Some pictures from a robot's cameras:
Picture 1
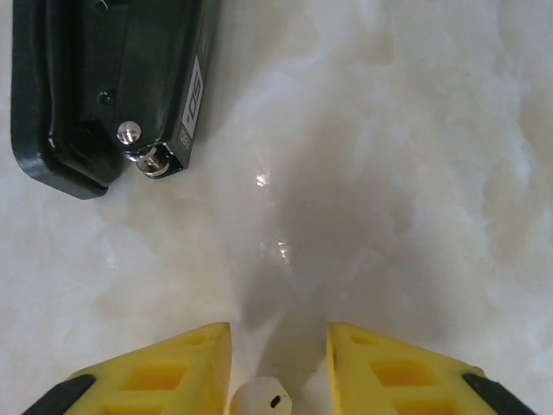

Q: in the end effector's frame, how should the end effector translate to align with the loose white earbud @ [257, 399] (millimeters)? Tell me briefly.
Go 6 millimeters left and 8 millimeters down.
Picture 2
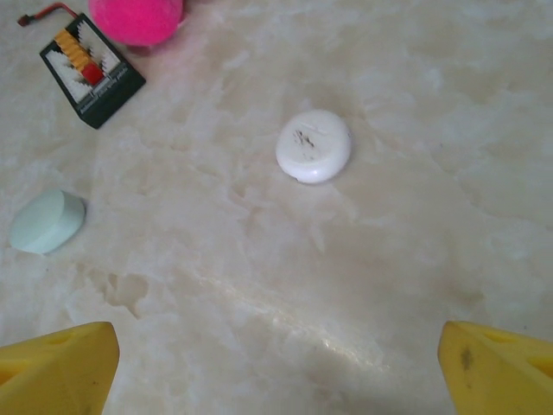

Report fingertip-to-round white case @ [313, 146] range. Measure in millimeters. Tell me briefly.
That's about 139 millimeters.
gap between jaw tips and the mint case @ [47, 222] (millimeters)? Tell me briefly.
I'd put it at 247 millimeters.
